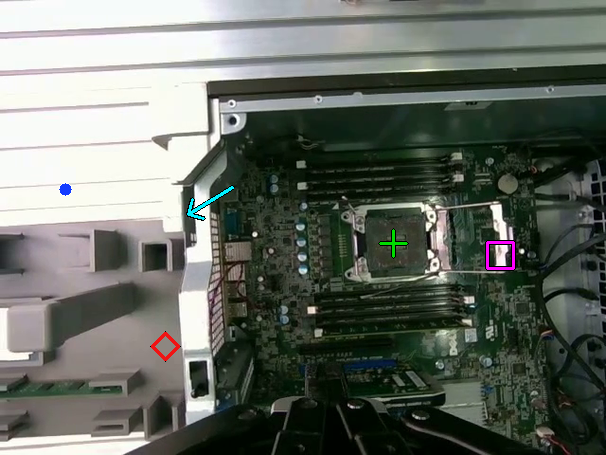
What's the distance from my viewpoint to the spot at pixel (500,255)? The spot at pixel (500,255) sits 31.6 cm from the camera.
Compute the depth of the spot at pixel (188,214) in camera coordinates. The spot at pixel (188,214) has a depth from the camera of 22.9 cm.
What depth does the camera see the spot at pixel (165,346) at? Measured from the camera, the spot at pixel (165,346) is 37.3 cm away.
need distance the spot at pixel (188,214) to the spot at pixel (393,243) Measured in 3D, the distance from the spot at pixel (188,214) to the spot at pixel (393,243) is 20.8 cm.
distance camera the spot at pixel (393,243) Relative to the camera, the spot at pixel (393,243) sits at a depth of 36.3 cm.
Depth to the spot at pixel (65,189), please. The camera sees the spot at pixel (65,189) at a depth of 38.1 cm.
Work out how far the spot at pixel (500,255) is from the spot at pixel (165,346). As the crow flies, the spot at pixel (500,255) to the spot at pixel (165,346) is 32.3 cm.
